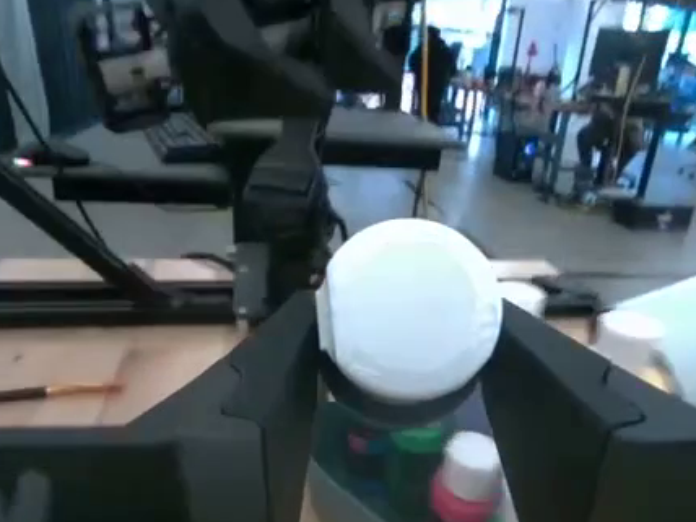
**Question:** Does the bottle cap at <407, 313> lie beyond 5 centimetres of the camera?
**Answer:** Yep

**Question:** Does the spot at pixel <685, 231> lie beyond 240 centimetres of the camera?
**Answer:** Yep

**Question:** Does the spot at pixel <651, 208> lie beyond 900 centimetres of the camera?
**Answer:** Nope

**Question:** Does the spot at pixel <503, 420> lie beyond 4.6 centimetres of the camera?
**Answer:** Yep

